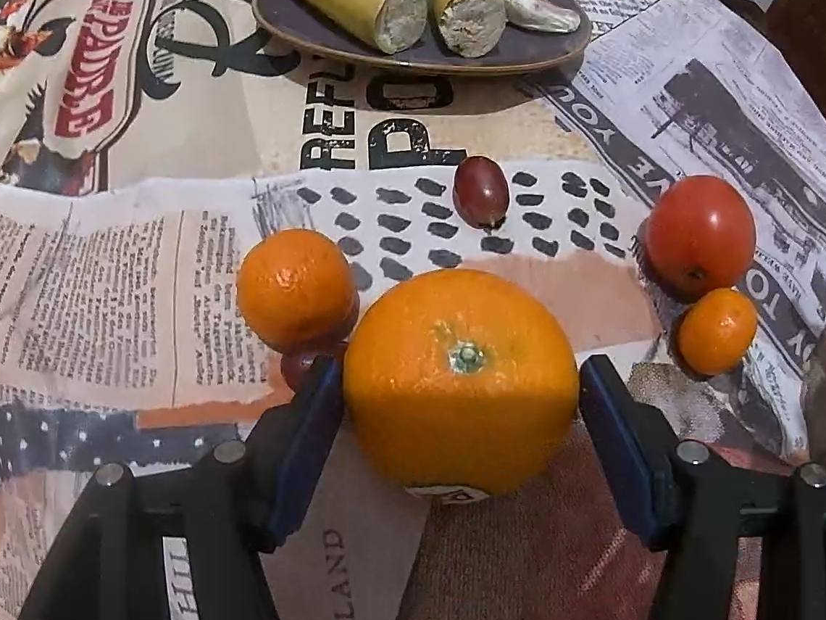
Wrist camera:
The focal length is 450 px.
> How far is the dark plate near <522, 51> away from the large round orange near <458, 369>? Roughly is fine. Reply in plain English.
The distance of the dark plate near <522, 51> from the large round orange near <458, 369> is about 181 mm.
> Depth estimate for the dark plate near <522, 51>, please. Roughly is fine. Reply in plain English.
The estimated depth of the dark plate near <522, 51> from the camera is 218 mm.
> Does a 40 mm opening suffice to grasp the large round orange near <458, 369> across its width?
no
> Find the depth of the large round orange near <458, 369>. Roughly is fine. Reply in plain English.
Measured from the camera, the large round orange near <458, 369> is 96 mm away.
